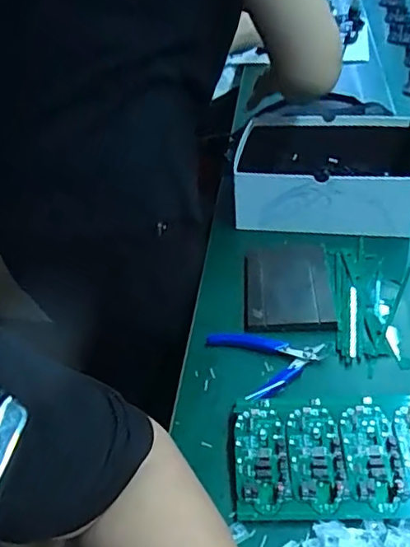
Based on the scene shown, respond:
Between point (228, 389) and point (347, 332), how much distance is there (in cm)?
14.7

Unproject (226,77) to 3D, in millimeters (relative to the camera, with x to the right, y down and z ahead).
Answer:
(48, -440, 1338)

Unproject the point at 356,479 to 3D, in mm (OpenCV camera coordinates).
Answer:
(127, 173, 477)

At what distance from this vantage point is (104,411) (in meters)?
0.39

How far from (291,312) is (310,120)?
0.35 m

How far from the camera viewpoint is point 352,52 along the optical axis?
1.31 m

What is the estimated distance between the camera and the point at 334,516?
0.46 meters

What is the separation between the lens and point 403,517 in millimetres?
455

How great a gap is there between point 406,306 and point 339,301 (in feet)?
0.25

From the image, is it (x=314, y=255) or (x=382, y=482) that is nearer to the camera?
(x=382, y=482)

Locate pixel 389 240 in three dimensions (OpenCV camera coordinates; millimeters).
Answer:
(241, -42, 768)

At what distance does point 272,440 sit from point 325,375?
0.12 m

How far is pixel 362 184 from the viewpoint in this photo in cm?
71.9

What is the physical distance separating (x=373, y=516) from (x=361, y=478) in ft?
0.10

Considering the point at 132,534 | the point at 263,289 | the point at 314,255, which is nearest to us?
the point at 132,534

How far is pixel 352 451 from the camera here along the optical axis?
495 mm

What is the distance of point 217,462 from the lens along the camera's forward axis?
508 millimetres

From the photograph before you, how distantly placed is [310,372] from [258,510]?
0.17 m

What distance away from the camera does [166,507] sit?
38.4 cm

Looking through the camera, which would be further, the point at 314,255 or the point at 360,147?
the point at 360,147

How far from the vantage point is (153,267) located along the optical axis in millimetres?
696

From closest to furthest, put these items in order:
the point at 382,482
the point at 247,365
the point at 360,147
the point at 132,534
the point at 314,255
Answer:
the point at 132,534 → the point at 382,482 → the point at 247,365 → the point at 314,255 → the point at 360,147

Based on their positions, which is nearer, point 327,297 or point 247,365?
point 247,365
